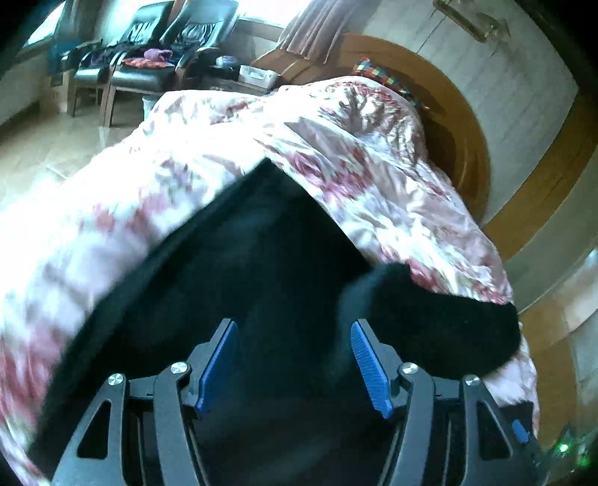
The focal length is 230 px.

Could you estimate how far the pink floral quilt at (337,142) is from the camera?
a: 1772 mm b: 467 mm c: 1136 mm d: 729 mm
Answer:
b
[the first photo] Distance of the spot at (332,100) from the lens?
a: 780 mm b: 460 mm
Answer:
a
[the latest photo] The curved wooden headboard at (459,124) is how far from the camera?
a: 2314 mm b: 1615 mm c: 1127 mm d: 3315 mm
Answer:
c
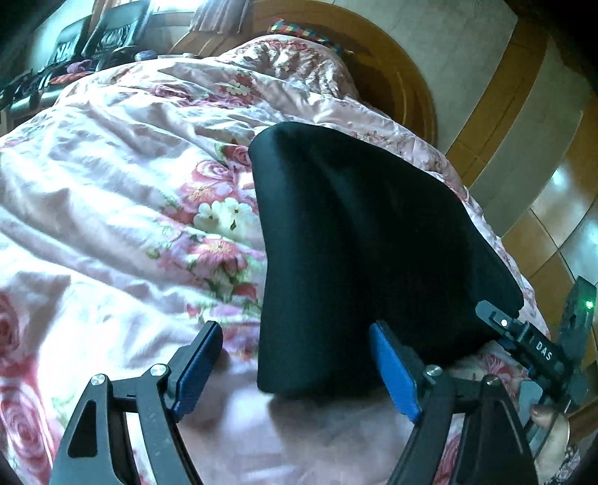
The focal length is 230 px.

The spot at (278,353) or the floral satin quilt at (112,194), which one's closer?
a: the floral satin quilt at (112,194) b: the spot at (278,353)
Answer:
b
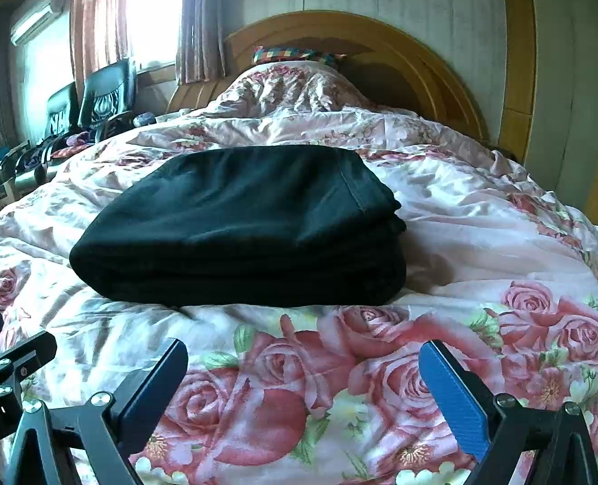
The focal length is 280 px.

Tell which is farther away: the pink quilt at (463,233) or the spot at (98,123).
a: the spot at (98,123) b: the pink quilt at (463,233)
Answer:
a
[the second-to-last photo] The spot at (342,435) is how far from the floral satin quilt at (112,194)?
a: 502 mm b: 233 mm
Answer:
b
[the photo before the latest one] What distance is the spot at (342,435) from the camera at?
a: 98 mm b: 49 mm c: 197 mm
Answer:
a
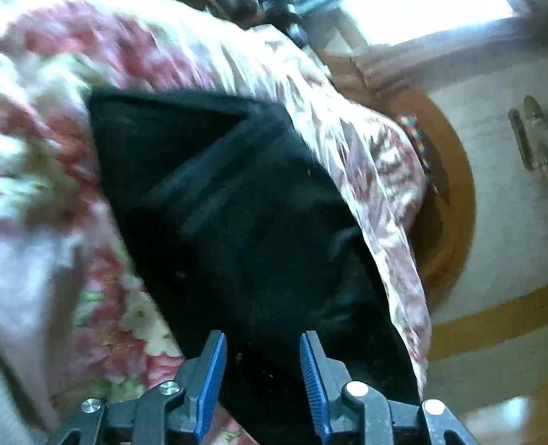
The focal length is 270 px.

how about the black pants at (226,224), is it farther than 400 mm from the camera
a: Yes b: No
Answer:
b
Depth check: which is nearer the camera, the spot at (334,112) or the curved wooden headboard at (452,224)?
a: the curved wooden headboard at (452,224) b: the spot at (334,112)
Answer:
b
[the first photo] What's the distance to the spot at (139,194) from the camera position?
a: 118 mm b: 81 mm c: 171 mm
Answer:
c
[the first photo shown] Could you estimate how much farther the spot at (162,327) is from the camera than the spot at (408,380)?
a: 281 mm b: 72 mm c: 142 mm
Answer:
b
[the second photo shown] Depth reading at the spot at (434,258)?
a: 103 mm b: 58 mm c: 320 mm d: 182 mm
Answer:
d
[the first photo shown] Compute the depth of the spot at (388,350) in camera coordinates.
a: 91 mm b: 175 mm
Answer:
a
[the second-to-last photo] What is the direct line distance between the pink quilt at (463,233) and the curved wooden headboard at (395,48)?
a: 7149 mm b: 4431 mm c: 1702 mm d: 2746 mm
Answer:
c
